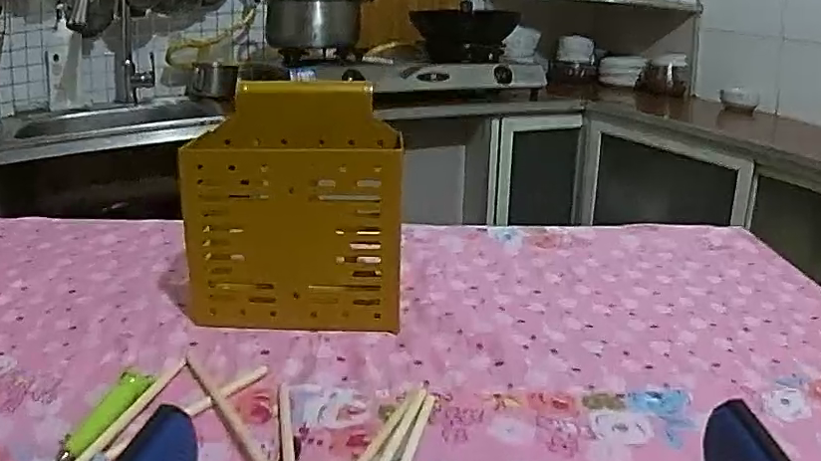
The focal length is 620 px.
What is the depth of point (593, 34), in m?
2.164
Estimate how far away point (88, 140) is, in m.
1.004
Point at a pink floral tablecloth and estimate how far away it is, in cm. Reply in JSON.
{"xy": [645, 328], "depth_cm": 44.3}
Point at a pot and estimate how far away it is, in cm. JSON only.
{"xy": [316, 20], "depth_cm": 138.6}
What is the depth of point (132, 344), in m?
0.379
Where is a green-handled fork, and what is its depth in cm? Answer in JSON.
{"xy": [108, 406], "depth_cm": 29.9}
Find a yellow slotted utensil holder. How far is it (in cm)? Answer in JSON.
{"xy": [294, 233], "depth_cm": 40.0}
